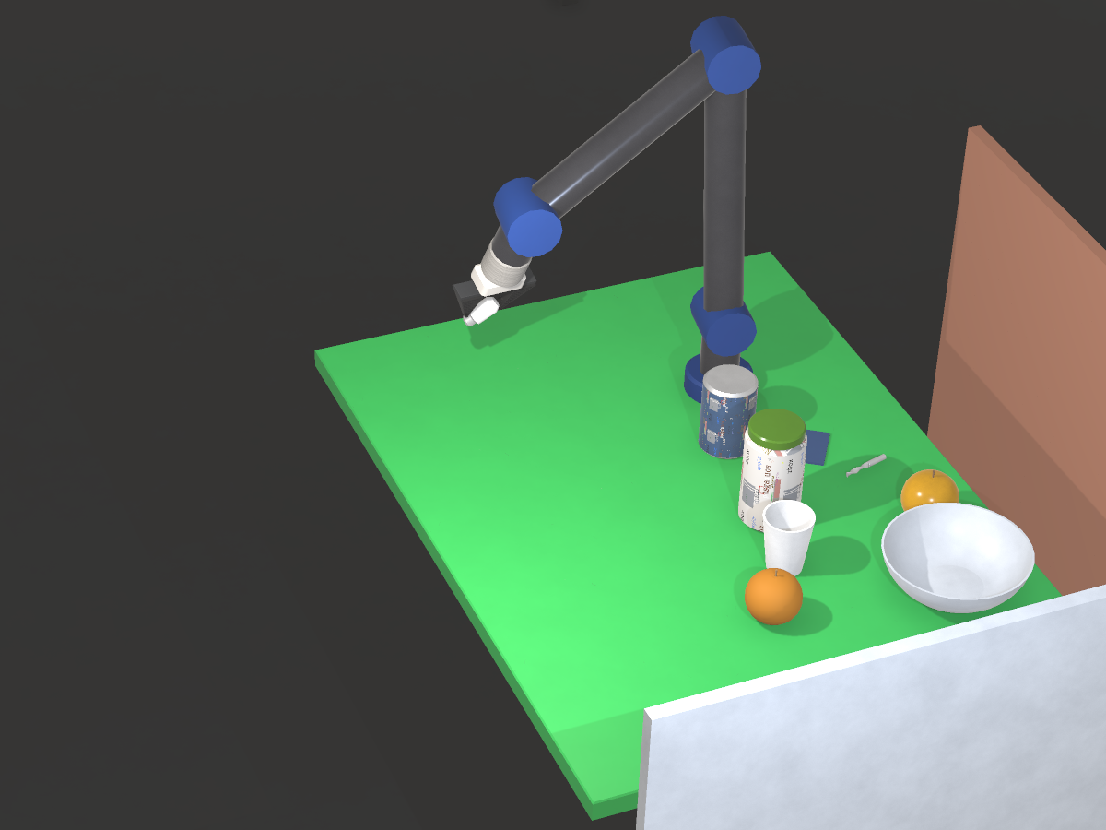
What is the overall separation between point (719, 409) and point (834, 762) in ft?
2.38

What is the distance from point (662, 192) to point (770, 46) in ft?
2.09

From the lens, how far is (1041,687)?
3.49 m

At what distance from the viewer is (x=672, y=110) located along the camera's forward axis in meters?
3.84

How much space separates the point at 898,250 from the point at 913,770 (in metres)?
2.48

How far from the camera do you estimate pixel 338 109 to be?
20.315 feet

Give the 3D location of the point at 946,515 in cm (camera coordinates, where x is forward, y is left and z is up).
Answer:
(391.2, -51.0, -13.0)

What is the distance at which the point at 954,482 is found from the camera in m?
3.95

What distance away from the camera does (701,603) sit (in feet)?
12.56

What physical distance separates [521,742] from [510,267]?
3.507 ft

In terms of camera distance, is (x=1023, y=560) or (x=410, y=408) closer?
(x=1023, y=560)

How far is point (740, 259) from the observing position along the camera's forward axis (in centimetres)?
404.3

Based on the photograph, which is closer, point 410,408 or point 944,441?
point 410,408

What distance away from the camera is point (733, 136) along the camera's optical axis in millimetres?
3913

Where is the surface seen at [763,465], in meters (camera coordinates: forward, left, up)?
(3.875, -0.271, -0.065)

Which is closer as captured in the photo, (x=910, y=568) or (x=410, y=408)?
(x=910, y=568)

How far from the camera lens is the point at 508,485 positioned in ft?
13.15
